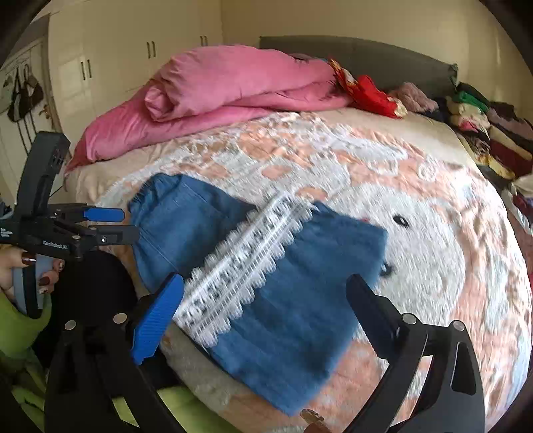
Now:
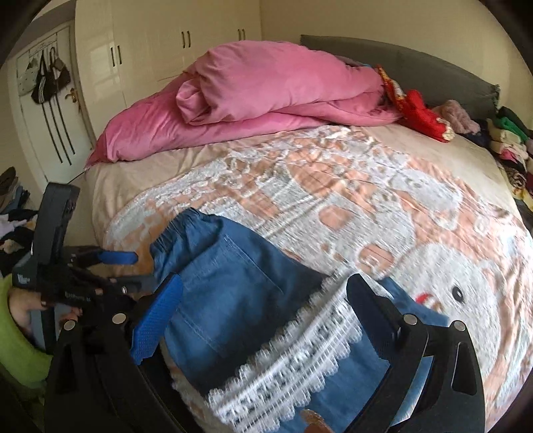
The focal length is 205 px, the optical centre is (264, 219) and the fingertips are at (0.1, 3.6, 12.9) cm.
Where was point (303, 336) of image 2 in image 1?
[241, 239]
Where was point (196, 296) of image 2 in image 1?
[161, 226]
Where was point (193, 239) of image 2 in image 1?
[160, 190]
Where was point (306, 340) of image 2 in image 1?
[244, 242]
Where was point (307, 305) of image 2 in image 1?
[245, 219]
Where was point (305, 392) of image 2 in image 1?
[249, 288]
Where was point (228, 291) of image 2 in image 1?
[186, 222]
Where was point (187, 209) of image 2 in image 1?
[156, 173]
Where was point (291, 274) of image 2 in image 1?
[235, 205]
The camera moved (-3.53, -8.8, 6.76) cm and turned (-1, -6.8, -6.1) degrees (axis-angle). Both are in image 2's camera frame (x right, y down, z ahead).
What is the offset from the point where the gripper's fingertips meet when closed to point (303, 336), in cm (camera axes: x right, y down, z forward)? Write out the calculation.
Same point in image 1: (241, 239)
Lens distortion: too large to triangulate
Estimated depth ≈ 16.0 cm
Right of the camera ≈ 3.5 cm
Down from the camera ≈ 10.6 cm
From the fingertips = (right, down, depth) − fingertips = (3.5, 10.6, 16.0) − (0.1, 3.6, 12.9) = (3.4, 7.0, 3.1) cm
Would the fingertips close on that exact spot? no
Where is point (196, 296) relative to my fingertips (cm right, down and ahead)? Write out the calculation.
Same point in image 1: (161, 226)
Lens distortion: too large to triangulate
Estimated depth ≈ 19.6 cm
Right of the camera ≈ -7.2 cm
Down from the camera ≈ 8.1 cm
From the fingertips = (right, down, depth) − fingertips = (-7.2, 8.1, 19.6) − (0.1, 3.6, 12.9) = (-7.3, 4.5, 6.7) cm
Would the fingertips close on that exact spot? no
